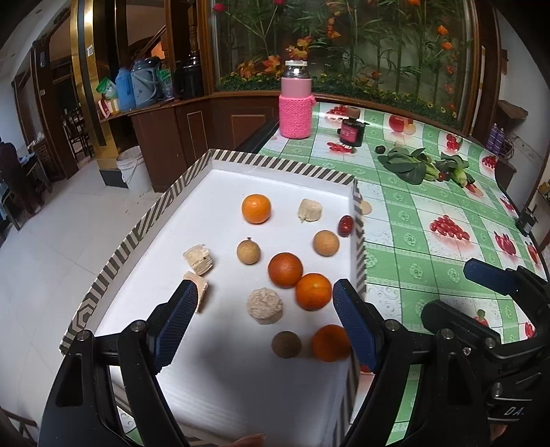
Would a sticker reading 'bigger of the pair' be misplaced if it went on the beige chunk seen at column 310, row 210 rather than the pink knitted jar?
yes
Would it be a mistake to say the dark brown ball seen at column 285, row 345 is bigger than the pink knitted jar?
yes
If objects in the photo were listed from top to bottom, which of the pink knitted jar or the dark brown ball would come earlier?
the pink knitted jar
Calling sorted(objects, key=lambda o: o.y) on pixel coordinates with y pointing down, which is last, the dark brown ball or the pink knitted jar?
the dark brown ball
